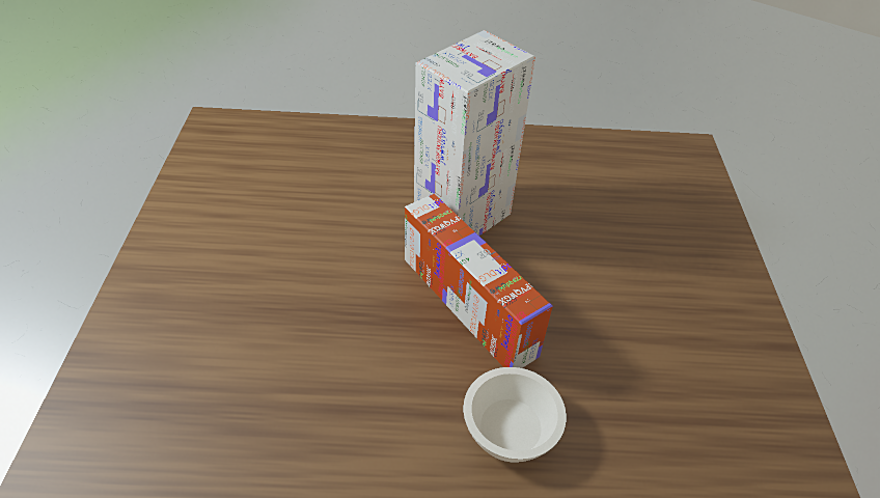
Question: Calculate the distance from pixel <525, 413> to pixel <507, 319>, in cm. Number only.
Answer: 5

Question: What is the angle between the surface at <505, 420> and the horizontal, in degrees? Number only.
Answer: 0

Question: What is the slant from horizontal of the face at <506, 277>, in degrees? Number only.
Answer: 0

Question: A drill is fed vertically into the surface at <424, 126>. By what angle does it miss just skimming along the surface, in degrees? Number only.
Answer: 0

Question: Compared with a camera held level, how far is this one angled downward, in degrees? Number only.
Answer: 46

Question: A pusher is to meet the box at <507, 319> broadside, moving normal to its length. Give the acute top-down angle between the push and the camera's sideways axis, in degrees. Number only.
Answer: 38

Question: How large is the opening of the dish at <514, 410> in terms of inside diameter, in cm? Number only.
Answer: 4

